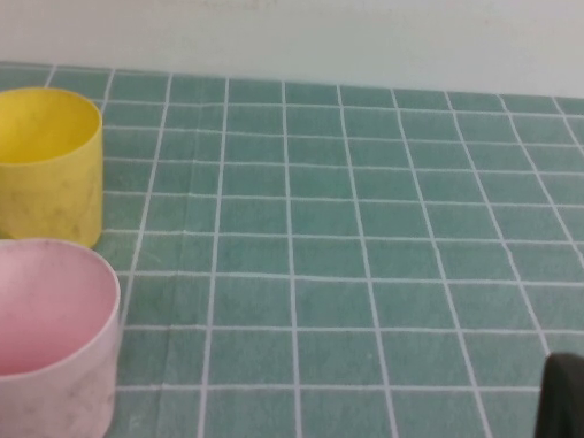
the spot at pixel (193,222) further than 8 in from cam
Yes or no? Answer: Yes.
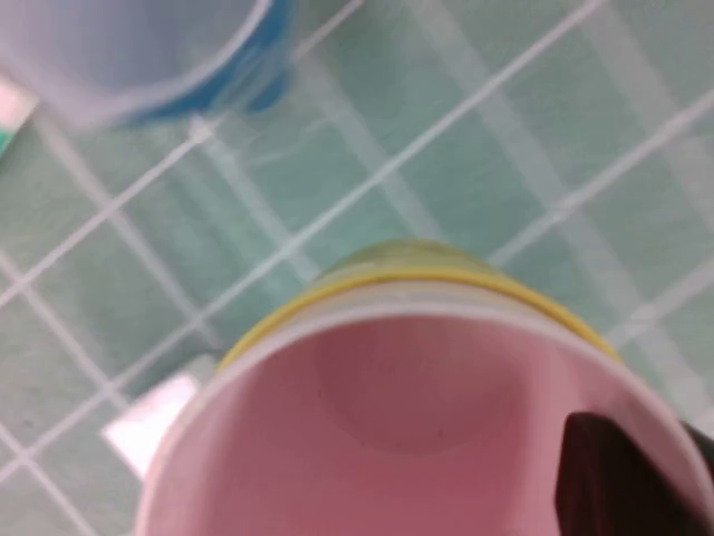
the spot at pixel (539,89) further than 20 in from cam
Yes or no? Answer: No.
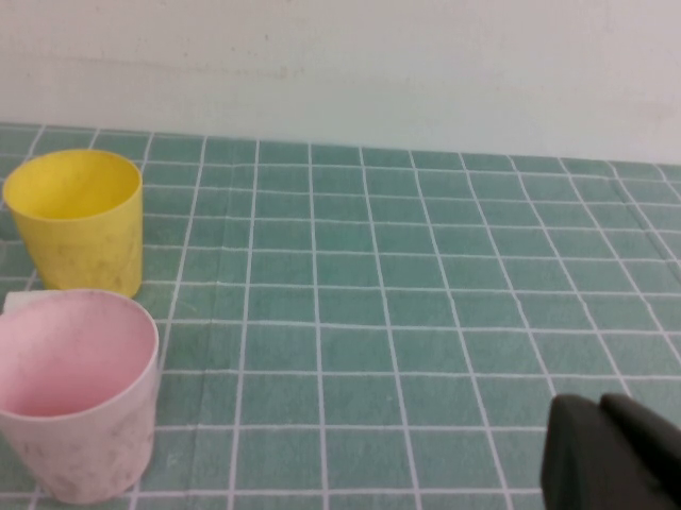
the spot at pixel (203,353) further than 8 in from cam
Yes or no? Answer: Yes.
